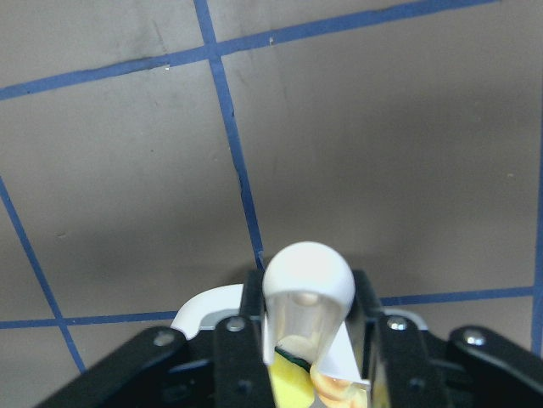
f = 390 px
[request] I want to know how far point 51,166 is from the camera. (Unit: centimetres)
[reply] about 34.8 centimetres
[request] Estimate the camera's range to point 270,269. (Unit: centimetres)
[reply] about 14.3 centimetres
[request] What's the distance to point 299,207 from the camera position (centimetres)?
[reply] about 33.1 centimetres
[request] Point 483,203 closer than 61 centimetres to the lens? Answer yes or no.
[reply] yes
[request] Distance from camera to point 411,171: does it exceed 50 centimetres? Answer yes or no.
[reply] no
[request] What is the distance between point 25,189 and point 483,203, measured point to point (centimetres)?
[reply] about 39.7 centimetres
